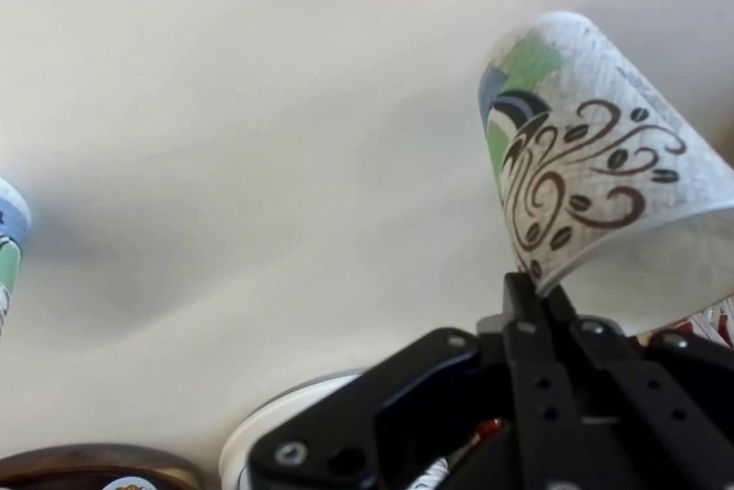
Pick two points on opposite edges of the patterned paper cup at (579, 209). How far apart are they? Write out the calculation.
Real span ≈ 6.4 cm
Edges: (522, 270), (674, 110)
Span in pixels = √((674 − 522)² + (270 − 110)²) = 221 px
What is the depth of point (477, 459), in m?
0.086
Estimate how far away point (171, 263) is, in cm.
29.4
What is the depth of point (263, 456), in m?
0.081
